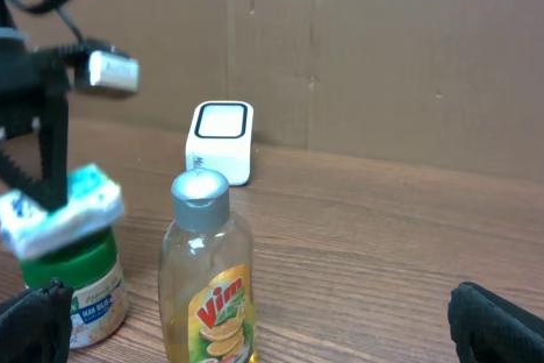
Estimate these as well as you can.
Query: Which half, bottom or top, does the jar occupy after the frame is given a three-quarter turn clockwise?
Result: bottom
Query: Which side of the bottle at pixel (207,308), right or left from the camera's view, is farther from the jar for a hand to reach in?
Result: right
